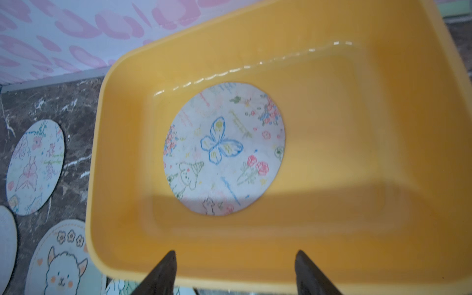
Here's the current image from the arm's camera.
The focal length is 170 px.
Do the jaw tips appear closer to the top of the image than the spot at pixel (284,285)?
yes

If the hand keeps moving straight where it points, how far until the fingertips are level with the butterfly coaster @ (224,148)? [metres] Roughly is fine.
~0.13m

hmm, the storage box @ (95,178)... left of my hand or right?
left

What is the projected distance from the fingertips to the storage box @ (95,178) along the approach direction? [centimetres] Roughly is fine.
~10cm

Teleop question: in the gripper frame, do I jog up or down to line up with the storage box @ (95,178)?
down

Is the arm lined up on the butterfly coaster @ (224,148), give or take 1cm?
no

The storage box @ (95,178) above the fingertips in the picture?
yes

